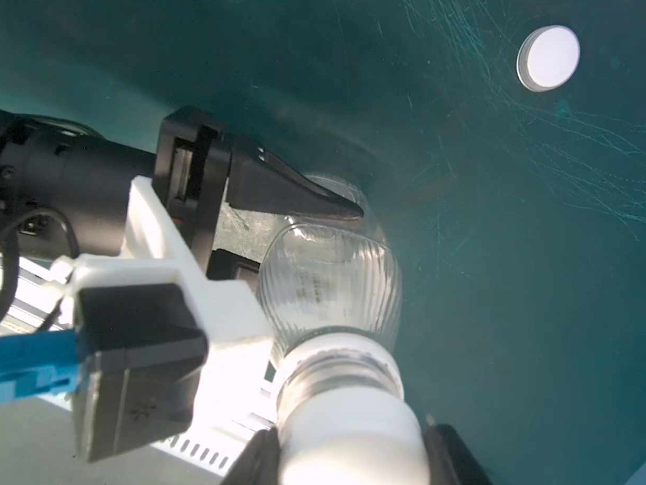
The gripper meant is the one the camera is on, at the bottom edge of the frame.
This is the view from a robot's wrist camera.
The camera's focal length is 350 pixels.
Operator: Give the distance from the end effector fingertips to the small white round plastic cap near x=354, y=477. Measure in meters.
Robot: The straight-line distance between the gripper tips and the small white round plastic cap near x=354, y=477 is 0.011 meters.
